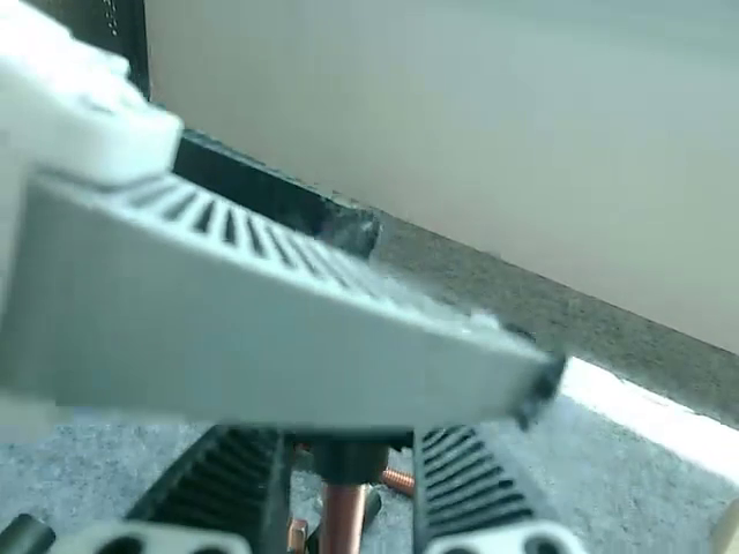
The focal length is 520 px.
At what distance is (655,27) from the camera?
380mm

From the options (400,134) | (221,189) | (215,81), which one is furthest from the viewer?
(215,81)

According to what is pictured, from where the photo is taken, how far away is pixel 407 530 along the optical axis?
24.0cm

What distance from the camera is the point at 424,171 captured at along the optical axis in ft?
1.73

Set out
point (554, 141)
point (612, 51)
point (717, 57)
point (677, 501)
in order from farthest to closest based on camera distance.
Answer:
1. point (554, 141)
2. point (612, 51)
3. point (717, 57)
4. point (677, 501)

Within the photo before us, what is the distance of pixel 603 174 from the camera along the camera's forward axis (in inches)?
17.11

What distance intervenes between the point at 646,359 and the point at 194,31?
0.61 m

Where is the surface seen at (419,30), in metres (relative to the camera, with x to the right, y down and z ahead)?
(0.034, -0.228, 0.482)

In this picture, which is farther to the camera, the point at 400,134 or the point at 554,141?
the point at 400,134

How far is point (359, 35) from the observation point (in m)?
0.52

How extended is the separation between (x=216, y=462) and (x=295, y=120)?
556mm

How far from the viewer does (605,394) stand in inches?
13.75

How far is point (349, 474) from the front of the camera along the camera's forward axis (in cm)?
11.5

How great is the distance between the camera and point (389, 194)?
0.56m

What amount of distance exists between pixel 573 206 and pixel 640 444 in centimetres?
21.8

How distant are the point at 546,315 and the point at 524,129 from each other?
6.47 inches

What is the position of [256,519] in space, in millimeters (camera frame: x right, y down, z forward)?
(-19, 37, 80)

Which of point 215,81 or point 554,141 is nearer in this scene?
point 554,141

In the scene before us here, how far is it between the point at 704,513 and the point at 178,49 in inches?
28.08

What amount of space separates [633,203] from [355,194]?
0.28m

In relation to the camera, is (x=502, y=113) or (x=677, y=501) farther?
(x=502, y=113)

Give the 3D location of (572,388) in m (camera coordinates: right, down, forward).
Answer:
(0.127, 0.074, 0.350)

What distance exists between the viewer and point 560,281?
485 millimetres
